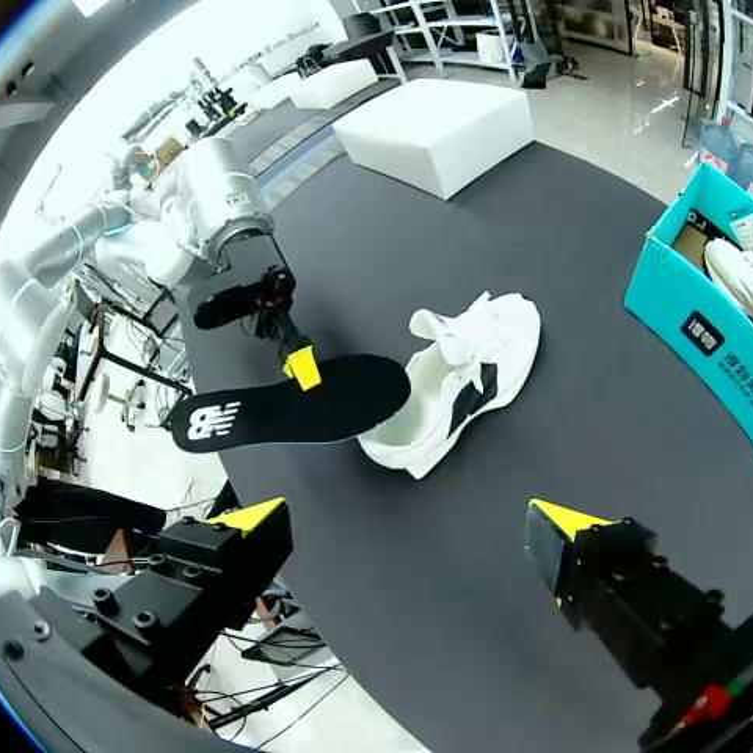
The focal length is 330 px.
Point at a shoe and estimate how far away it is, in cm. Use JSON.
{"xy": [471, 372], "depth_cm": 36.5}
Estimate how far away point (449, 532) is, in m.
0.40
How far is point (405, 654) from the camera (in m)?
0.35
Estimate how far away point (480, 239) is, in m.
0.53
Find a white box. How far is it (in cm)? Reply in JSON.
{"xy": [433, 134], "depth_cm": 46.6}
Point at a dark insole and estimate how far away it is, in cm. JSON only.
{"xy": [366, 388], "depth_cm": 34.7}
